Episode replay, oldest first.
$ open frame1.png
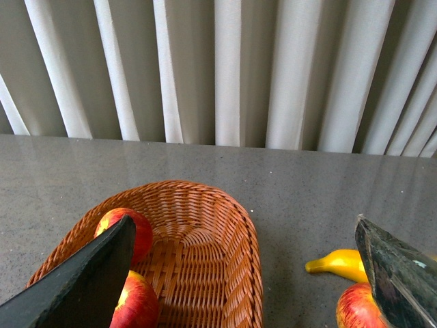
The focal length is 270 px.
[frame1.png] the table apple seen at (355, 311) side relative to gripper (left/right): Right.
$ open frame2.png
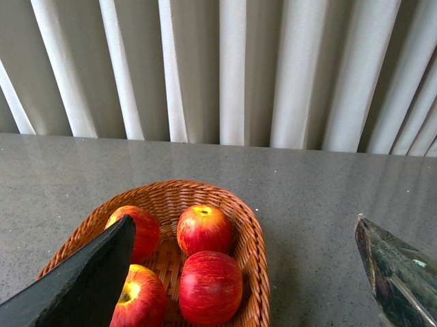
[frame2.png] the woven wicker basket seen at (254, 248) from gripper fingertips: 231 mm.
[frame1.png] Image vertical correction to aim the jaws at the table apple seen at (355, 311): Down.
